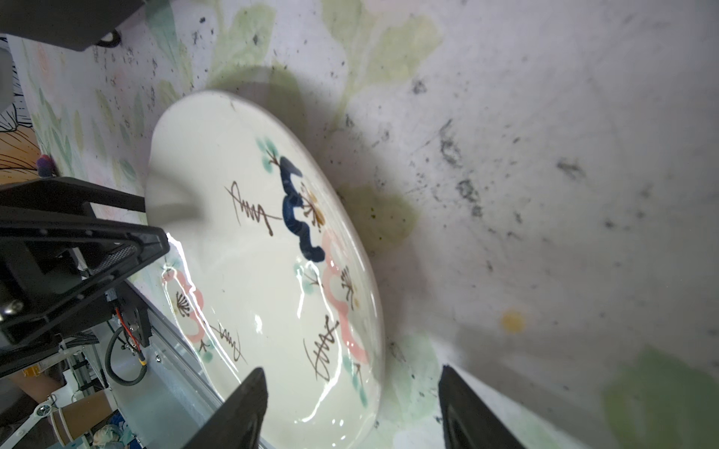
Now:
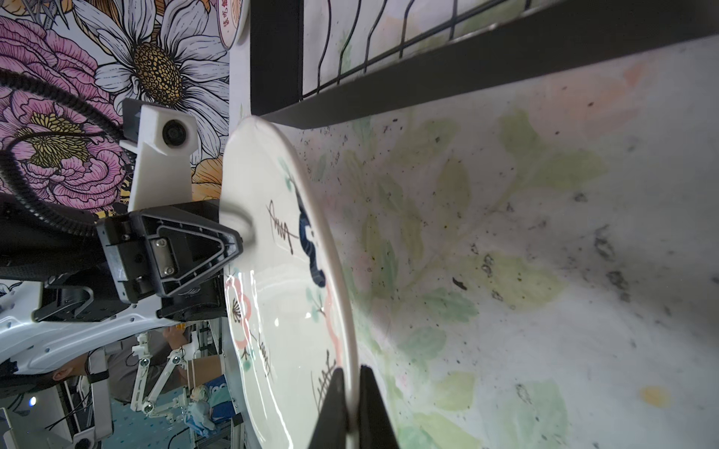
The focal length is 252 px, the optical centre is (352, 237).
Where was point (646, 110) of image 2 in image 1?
out of view
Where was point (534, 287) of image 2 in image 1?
[388, 223]
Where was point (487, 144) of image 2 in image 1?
[311, 33]
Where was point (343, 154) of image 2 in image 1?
[158, 89]
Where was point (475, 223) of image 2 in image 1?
[318, 153]
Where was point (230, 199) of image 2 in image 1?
moved
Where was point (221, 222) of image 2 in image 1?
moved
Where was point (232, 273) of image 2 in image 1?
moved
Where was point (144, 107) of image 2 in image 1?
moved
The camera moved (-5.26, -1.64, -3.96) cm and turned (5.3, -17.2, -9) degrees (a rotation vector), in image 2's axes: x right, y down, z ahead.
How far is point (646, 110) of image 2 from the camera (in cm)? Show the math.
Match in image 1: out of view, so can't triangulate
Depth by eye: about 10.0 cm
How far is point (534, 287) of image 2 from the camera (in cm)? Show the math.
Match in image 1: (388, 223)
Lens distortion: small
With the camera's turn undone = (388, 223) rotated by (-5.3, 17.2, 9) degrees = (471, 259)
Disparity in x = 471 - 534 = -63 px
Pixels from centre = 471 - 352 = 119 px
Depth = (focal length * move right - pixels from centre * move ahead) / disparity = (252 * (-5.26) - 119 * (-3.96)) / (-63) = (-1325.52 - (-471.24)) / (-63) = -854.28 / (-63) = 13.6 cm
